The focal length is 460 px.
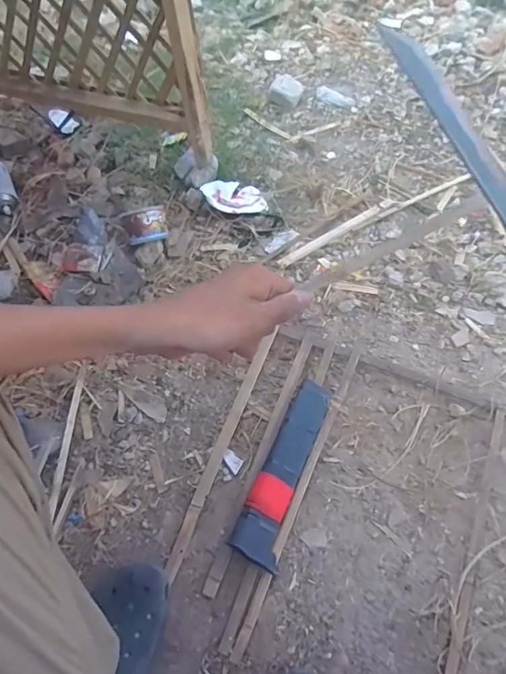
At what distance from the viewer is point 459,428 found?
77.8 cm

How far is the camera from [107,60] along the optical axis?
1031 mm

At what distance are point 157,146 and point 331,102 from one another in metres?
0.520

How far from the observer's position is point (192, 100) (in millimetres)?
963

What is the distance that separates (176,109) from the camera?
1.040 metres

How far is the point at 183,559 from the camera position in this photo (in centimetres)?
67.6

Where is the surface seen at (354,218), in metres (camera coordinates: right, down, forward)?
(0.239, -0.278, 1.070)

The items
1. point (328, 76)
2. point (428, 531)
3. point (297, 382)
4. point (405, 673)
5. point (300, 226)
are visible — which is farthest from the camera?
point (328, 76)

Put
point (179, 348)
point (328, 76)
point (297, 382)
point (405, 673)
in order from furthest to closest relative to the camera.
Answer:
point (328, 76) > point (297, 382) > point (405, 673) > point (179, 348)

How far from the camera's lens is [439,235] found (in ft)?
3.378

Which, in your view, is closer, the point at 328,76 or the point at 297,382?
the point at 297,382

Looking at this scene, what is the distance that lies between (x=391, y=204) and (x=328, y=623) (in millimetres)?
881

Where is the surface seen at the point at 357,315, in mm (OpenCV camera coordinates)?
(214, -43, 933)

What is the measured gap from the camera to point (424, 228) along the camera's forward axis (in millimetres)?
1047

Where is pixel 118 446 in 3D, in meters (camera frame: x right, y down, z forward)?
(-0.230, 0.188, 0.784)

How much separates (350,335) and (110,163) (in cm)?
81.7

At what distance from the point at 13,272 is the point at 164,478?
1.979ft

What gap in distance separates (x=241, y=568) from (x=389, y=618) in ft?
0.698

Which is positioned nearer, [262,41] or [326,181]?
[326,181]

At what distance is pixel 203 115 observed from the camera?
1.013m

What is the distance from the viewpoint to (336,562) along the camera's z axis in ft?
2.212

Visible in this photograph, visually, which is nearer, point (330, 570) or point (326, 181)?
point (330, 570)

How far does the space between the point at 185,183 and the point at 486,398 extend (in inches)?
32.81
